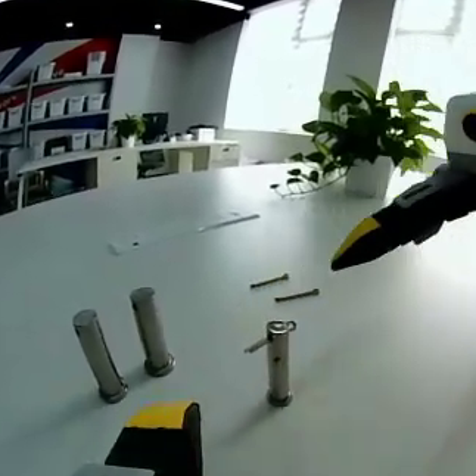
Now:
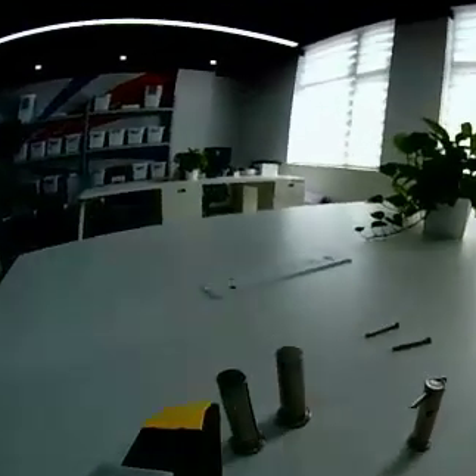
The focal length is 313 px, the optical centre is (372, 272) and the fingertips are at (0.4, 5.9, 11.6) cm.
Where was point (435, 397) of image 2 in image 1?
[279, 341]
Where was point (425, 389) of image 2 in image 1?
[267, 333]
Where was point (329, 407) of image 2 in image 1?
[196, 356]
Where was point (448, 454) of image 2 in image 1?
[312, 408]
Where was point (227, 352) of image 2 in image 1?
[107, 302]
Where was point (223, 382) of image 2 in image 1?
[78, 322]
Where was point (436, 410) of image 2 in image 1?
[285, 357]
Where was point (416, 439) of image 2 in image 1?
[273, 390]
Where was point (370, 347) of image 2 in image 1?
[254, 297]
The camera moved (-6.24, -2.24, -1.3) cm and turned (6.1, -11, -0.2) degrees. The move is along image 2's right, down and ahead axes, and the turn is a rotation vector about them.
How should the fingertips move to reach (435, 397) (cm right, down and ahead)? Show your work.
Match in image 1: (279, 341)
Lens distortion: too large to triangulate
Depth ≈ 18.9 cm
Right of the camera ≈ 4.1 cm
Down from the camera ≈ 8.1 cm
From the fingertips = (right, down, depth) - fingertips = (4.1, 8.1, 18.9) - (0.4, 5.9, 11.6) = (3.7, 2.2, 7.3) cm
Between the fingers? no
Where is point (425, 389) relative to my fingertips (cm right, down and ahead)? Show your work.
Match in image 1: (267, 333)
Lens distortion: too large to triangulate
Depth ≈ 19.2 cm
Right of the camera ≈ 3.4 cm
Down from the camera ≈ 7.7 cm
From the fingertips = (right, down, depth) - fingertips = (3.4, 7.7, 19.2) - (0.4, 5.9, 11.6) = (3.0, 1.8, 7.6) cm
Between the fingers? no
